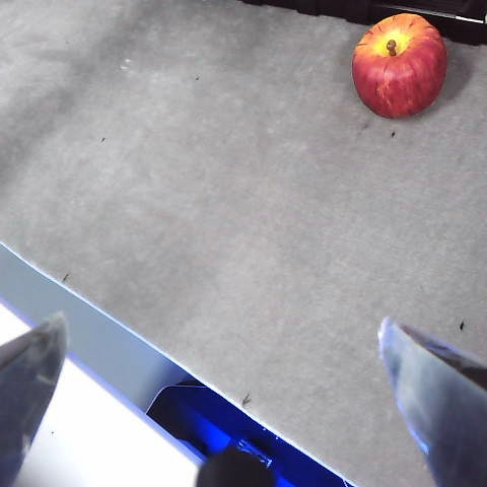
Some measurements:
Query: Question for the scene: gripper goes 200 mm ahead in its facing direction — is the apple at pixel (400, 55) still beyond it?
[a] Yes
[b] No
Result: a
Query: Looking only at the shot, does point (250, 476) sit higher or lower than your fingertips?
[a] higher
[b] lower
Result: b
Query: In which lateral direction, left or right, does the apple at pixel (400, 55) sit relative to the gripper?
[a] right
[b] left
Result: a
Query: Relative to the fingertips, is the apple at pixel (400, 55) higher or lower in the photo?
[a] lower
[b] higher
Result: b
